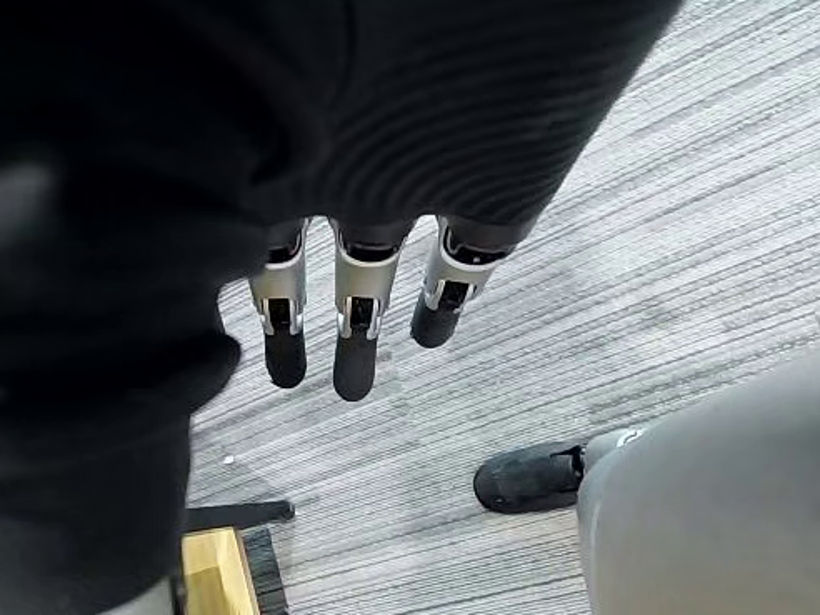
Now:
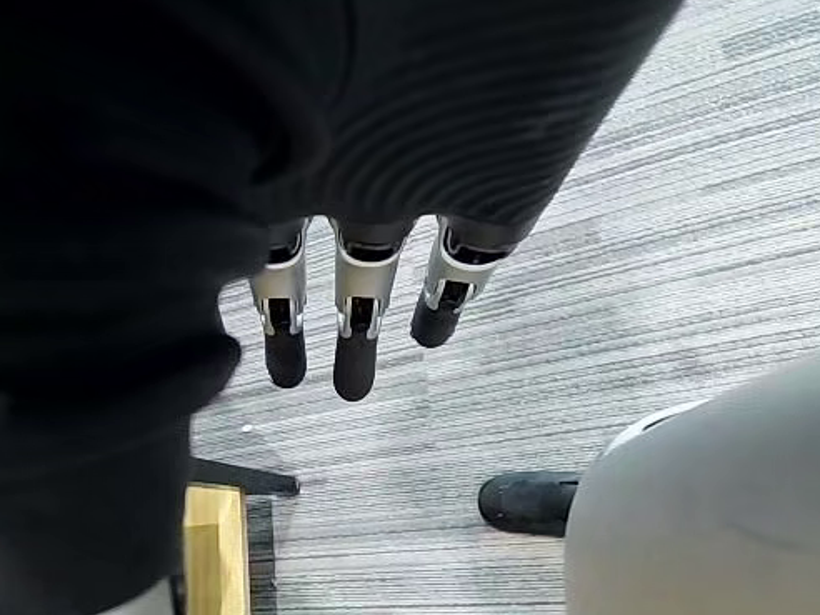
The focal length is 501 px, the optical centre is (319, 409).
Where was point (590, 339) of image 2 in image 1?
[552, 306]
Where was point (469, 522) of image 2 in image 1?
[469, 512]
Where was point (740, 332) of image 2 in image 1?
[698, 271]
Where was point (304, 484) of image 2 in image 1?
[297, 505]
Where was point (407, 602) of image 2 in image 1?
[424, 605]
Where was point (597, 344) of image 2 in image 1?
[560, 309]
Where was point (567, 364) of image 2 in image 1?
[535, 335]
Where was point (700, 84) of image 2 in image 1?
hidden
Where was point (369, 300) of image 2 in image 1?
on the gripper
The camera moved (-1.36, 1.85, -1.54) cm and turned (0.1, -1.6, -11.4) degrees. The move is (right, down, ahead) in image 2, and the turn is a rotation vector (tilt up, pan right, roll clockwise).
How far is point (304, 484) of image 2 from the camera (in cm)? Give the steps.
In image 1: (297, 505)
Lens distortion: small
Without the rotation = (297, 505) rotated by (-0.1, 1.6, 11.4) degrees = (292, 501)
Shift in y = 501 - 484 = 17 px
Pixels from centre = 501 - 409 = 92 px
Depth = (focal length × move down - pixels from centre × move ahead) / shift = (501 × 1.85 - 92 × (-1.54)) / 17 = (926.85 - (-141.68)) / 17 = 1068.53 / 17 = 62.9 cm
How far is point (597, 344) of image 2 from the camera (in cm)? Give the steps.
In image 1: (560, 309)
Lens distortion: small
Without the rotation = (560, 309) rotated by (-0.1, 1.6, 11.4) degrees = (593, 360)
Shift in y = 360 - 344 = 16 px
Pixels from centre = 360 - 409 = -49 px
Depth = (focal length × move down - pixels from centre × move ahead) / shift = (501 × 1.85 - (-49) × (-1.54)) / 16 = (926.85 - 75.46) / 16 = 851.39 / 16 = 53.2 cm
